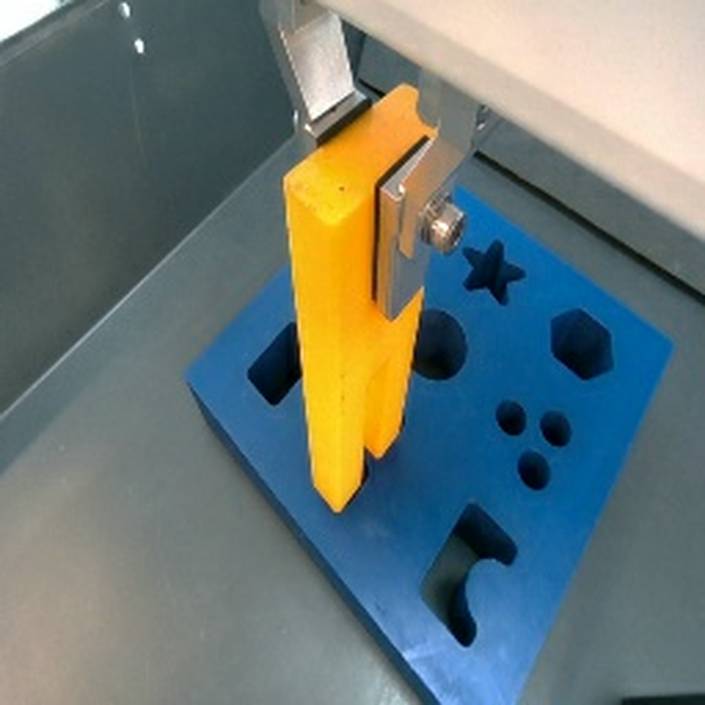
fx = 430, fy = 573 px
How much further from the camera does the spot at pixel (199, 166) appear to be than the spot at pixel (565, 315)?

0.088 m.

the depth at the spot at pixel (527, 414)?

0.260 m.

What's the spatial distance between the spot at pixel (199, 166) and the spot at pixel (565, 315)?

0.313 m.

